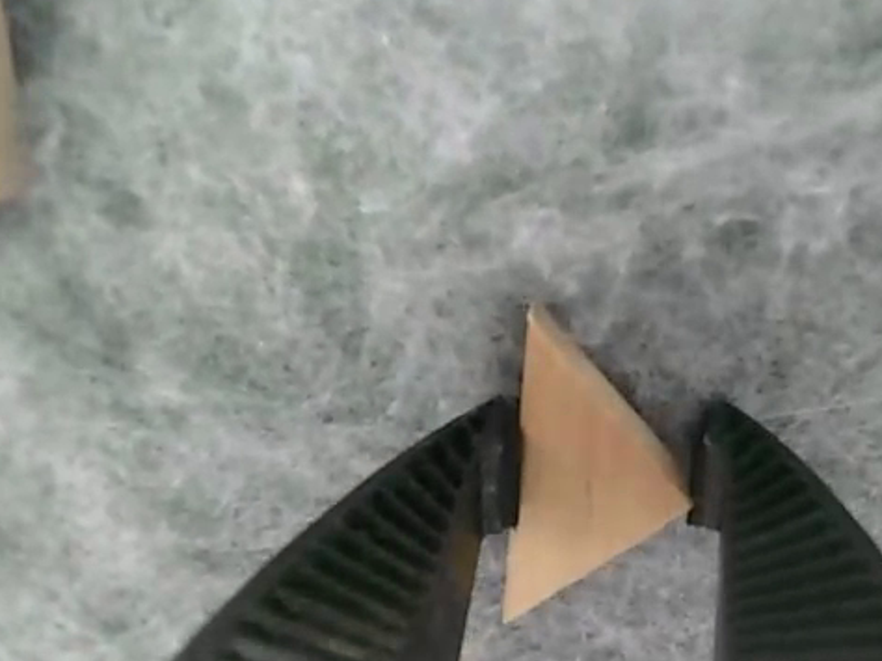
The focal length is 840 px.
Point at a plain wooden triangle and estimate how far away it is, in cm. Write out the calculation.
Location: (575, 473)
Edges: (521, 463), (681, 476)
Size in pixels = √((681 - 521)² + (476 - 463)²) = 161 px
Physical size ≈ 2.2 cm
Depth = focal length · physical size / size in pixels = 840 · 2.2 / 161 = 11.5 cm
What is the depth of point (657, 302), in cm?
11.2
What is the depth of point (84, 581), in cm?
12.9
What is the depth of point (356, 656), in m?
0.081
